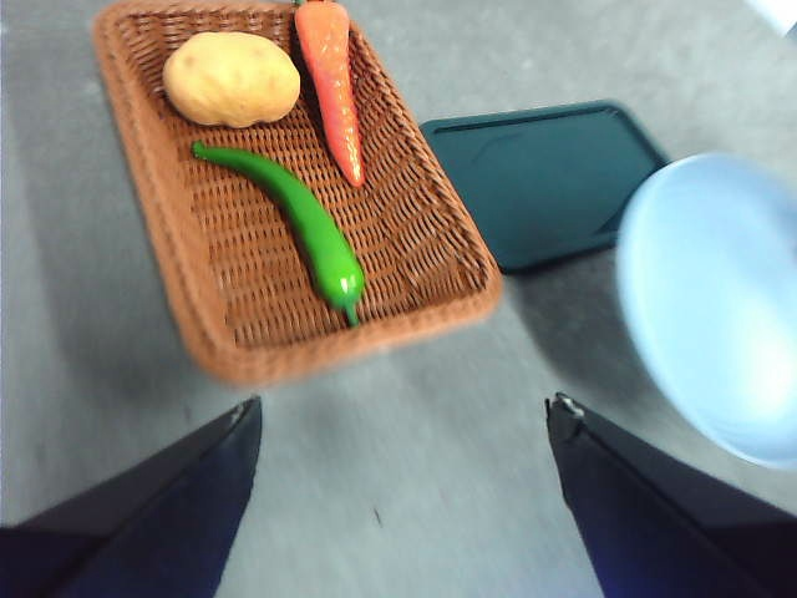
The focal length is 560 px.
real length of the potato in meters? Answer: Around 0.092 meters
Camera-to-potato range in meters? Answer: Around 0.383 meters
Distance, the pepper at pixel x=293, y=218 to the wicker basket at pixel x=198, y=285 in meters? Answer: Around 0.091 meters
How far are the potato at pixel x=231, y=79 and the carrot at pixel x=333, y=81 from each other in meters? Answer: Around 0.074 meters
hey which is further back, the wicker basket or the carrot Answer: The carrot
